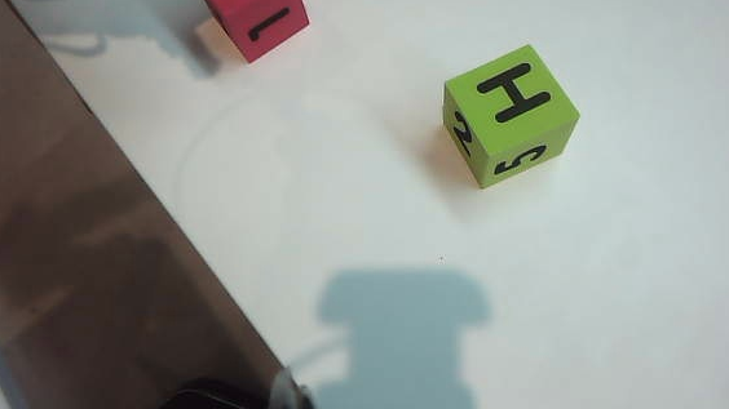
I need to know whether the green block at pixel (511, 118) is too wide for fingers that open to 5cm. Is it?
yes
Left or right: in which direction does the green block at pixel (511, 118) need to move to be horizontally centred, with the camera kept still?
left
